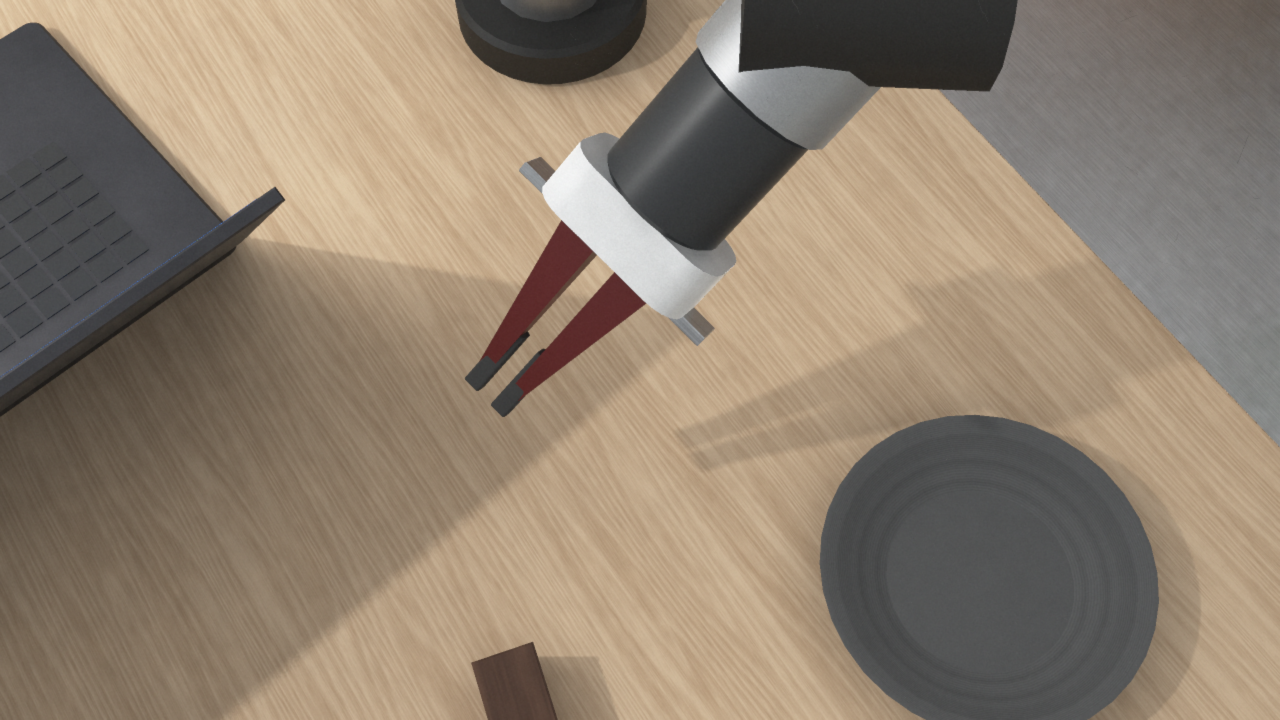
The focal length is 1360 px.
Checking: how far is the surface at (908, 3) from the plate near (988, 573)? 35.2 centimeters
Checking: how far is the surface at (978, 493) from the surface at (541, 677)? 27.2 centimeters
Checking: how far is the surface at (515, 656) from the surface at (1025, 538)? 29.5 centimeters
Checking: how far is the surface at (557, 138) from the surface at (583, 284)? 11.3 centimeters
Range to the plate near (988, 573)? 76.0 centimeters
What's the distance from my viewpoint to the surface at (541, 677)? 70.5 centimeters
So is the surface at (908, 3) further from the camera than 80 centimeters, would you say? No
depth of the surface at (978, 493) 78.1 centimeters
